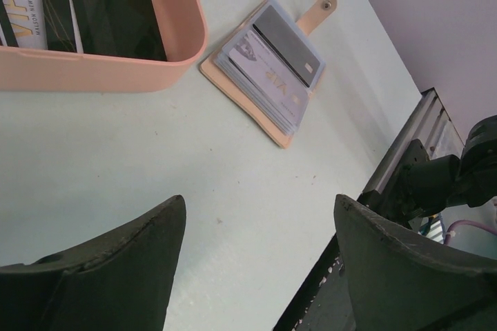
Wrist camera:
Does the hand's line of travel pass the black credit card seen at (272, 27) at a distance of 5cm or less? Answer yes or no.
Yes

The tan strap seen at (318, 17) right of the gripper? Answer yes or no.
Yes

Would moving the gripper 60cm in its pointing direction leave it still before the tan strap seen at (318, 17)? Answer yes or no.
No

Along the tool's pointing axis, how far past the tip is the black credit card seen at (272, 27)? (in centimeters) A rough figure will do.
22

